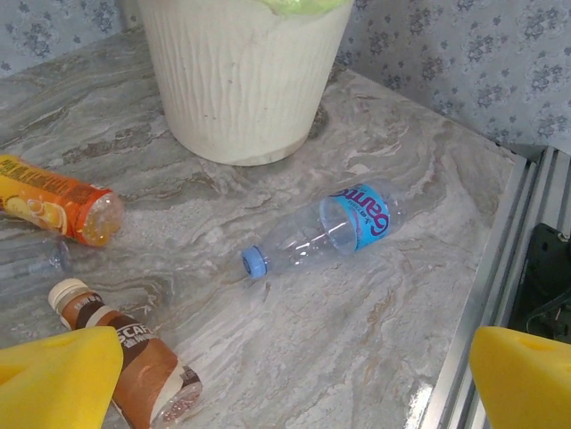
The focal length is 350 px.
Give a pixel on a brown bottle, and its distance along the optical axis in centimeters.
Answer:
(134, 366), 26.2 centimeters

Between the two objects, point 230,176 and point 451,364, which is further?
point 230,176

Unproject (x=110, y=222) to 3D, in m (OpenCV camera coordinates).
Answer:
(-0.193, 0.009, 0.373)

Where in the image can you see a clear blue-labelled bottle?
(330, 231)

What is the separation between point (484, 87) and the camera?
2.074 feet

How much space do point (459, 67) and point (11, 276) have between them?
735 mm

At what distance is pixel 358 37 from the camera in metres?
0.707

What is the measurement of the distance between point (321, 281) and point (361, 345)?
79mm

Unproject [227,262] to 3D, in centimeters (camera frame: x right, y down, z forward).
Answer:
(-7.0, 5.3, 39.3)

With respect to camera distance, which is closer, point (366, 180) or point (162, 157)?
point (162, 157)

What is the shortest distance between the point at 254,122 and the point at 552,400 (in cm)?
38.9

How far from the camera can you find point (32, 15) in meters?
0.500

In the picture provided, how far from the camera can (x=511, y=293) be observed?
0.432 meters

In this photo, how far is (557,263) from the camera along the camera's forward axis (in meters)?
0.418

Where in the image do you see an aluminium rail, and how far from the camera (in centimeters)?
[534, 221], 51.2 centimeters

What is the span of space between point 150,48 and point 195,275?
258 millimetres

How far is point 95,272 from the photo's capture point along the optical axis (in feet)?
1.191

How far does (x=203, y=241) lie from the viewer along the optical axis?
15.90 inches

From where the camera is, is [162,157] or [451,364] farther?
[162,157]

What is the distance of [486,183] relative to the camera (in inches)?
21.38
